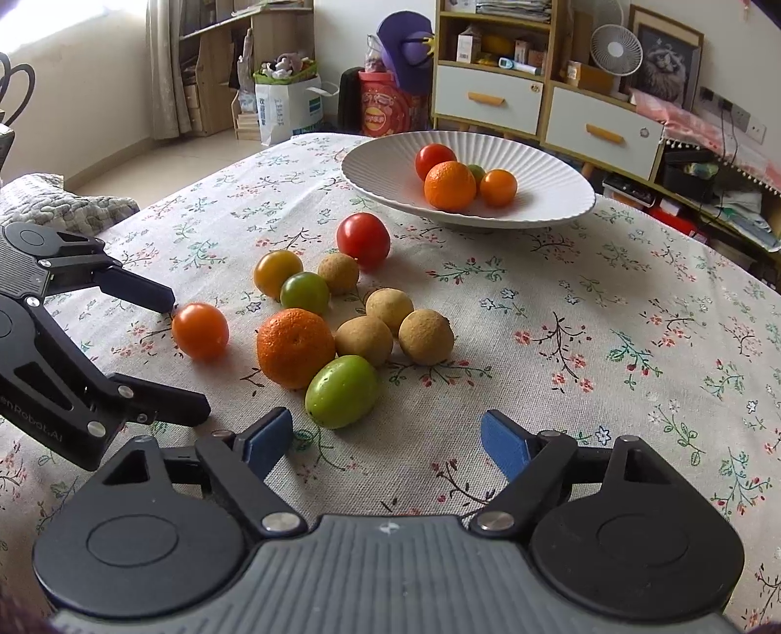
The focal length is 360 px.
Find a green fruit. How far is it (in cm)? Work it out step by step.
Position in the image: (342, 392)
Opposite edges: (310, 415), (374, 369)
Size in pixels = √((374 − 310)² + (415 − 369)²) = 79 px
True size ≈ 3.3 cm
Depth = focal length × true size ÷ size in pixels = 360 × 3.3 ÷ 79 = 15.0 cm
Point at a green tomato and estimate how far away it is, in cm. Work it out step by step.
Position in the image: (305, 289)
Opposite edges: (282, 286), (329, 296)
Size in pixels = √((329 − 282)² + (296 − 286)²) = 48 px
True size ≈ 2.7 cm
Depth = focal length × true size ÷ size in pixels = 360 × 2.7 ÷ 48 = 20.3 cm
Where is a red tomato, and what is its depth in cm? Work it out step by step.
Position in the image: (361, 234)
Opposite edges: (342, 221), (386, 256)
Size in pixels = √((386 − 342)² + (256 − 221)²) = 56 px
True size ≈ 3.6 cm
Depth = focal length × true size ÷ size in pixels = 360 × 3.6 ÷ 56 = 23.1 cm
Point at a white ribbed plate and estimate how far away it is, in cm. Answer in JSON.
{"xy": [554, 194], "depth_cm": 26.2}
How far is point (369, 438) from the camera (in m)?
0.148
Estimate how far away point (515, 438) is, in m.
0.100
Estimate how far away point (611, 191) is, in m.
0.929
